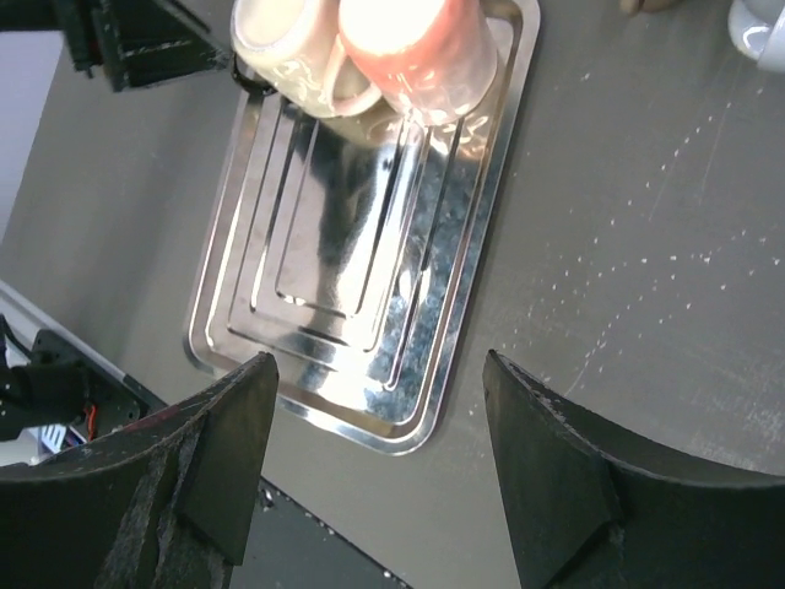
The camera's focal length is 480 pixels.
Q1. Tell me the x, y, z offset in mm from the gripper's fingertips to the mug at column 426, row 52, along camera axes x right, y up, z backward.
A1. 24, 166, -133

